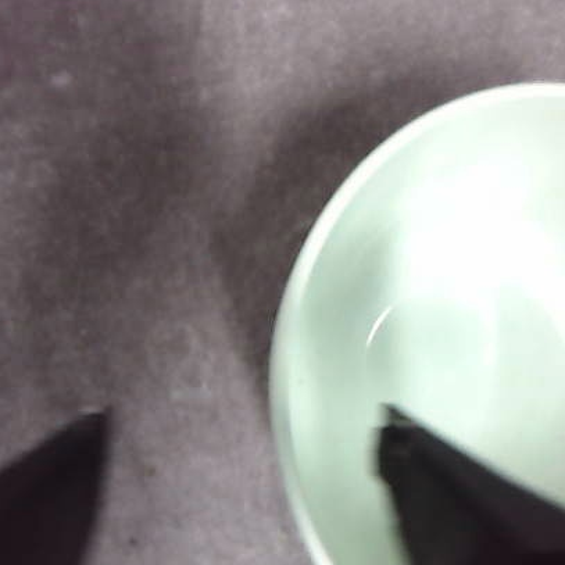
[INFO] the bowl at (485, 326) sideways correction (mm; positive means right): 74
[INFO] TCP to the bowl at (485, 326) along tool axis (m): 0.063
